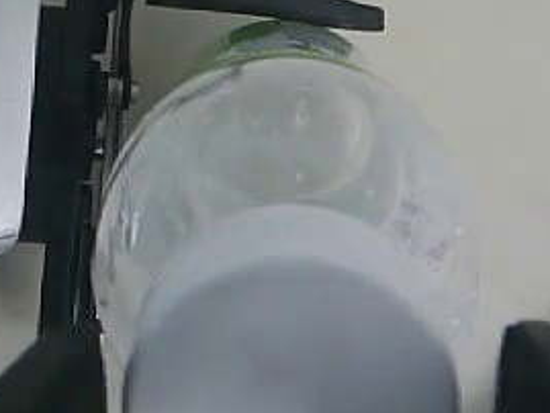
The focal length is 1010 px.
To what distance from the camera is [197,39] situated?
0.34m

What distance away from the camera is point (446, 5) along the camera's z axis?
345 mm

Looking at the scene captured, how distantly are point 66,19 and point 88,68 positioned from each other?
1.4cm

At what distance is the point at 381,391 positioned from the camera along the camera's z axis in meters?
0.11

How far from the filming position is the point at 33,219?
27.8cm

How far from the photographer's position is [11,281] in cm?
33.5

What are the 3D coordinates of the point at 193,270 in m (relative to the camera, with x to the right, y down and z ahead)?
(-0.009, 0.007, 0.114)

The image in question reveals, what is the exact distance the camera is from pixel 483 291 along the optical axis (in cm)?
33.2

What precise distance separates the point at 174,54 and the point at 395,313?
0.24 m

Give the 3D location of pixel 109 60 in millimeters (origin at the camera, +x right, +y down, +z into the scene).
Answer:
(-45, -40, 271)

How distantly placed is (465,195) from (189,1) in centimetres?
11.9

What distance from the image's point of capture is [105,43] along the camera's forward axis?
0.884 feet

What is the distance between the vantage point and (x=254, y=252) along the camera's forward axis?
113 millimetres

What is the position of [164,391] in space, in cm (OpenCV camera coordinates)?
(-1.2, 2.0, 11.3)

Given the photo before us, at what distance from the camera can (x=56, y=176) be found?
0.897 ft
